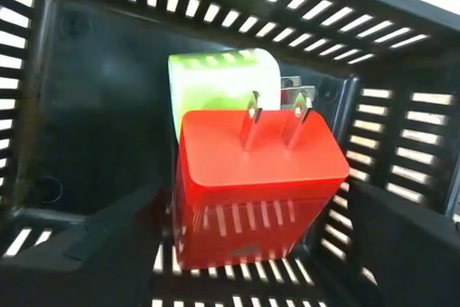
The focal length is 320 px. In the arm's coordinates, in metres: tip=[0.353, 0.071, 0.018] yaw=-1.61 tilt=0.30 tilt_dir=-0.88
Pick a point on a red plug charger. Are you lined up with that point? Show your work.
Red plug charger: pixel (252, 188)
Where the gripper would land: (259, 192)
Offset right in the image ≈ -0.010 m
Offset up in the image ≈ 0.011 m
Image right, in the arm's axes = (cos(yaw), sin(yaw)) = (cos(-1.61), sin(-1.61)) = (-0.039, -0.999)
Image up, in the arm's axes = (-sin(yaw), cos(yaw)) = (0.999, -0.039)
Move = offset right · image right + offset up · image up = -0.010 · (-0.039, -0.999) + 0.011 · (0.999, -0.039) = (0.011, 0.010) m
Goal = tip + move = (0.353, 0.071) + (0.011, 0.010) = (0.364, 0.081) m
Distance to move = √(0.011² + 0.010²) = 0.015 m
Lined up (within 0.02 m)? 0.015 < 0.02, so yes
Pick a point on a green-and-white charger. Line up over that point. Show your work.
Green-and-white charger: pixel (217, 79)
Where the gripper would land: (259, 192)
Offset right in the image ≈ -0.015 m
Offset up in the image ≈ 0.038 m
Image right, in the arm's axes = (cos(yaw), sin(yaw)) = (cos(-1.61), sin(-1.61)) = (-0.039, -0.999)
Image up, in the arm's axes = (-sin(yaw), cos(yaw)) = (0.999, -0.039)
Move = offset right · image right + offset up · image up = -0.015 · (-0.039, -0.999) + 0.038 · (0.999, -0.039) = (0.039, 0.014) m
Goal = tip + move = (0.353, 0.071) + (0.039, 0.014) = (0.392, 0.085) m
Distance to move = √(0.039² + 0.014²) = 0.041 m
Lined up to begin with (within 0.02 m)? 0.041 ≥ 0.02, so no
